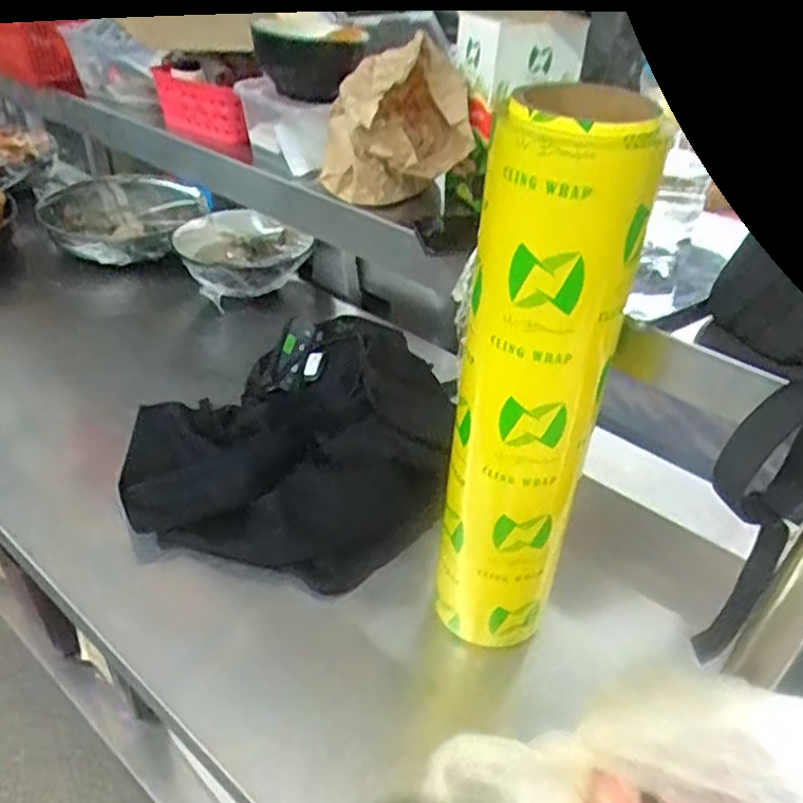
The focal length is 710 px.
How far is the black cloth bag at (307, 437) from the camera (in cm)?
77.3
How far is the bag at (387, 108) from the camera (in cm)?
63.7
